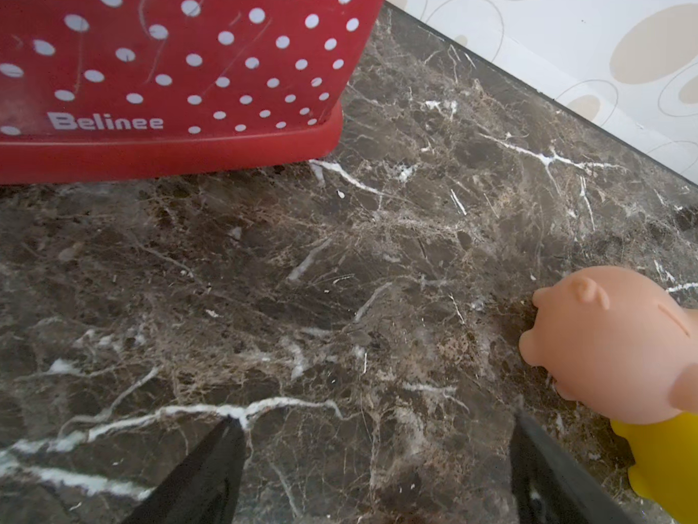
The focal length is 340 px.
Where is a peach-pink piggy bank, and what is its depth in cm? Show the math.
Pixel: (621, 346)
Opposite edges: (603, 415), (661, 288)
Span in the image = sqrt((661 - 603)^2 + (415 - 288)^2) = 140 px
True span ≈ 10.0 cm
Distance = focal length * true span / span in the image = 340 * 10.0 / 140 = 24.3 cm
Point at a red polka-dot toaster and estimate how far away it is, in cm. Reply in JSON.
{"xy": [88, 58], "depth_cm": 12.9}
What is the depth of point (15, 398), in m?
0.158
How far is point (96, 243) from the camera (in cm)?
18.9
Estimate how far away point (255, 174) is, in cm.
24.2
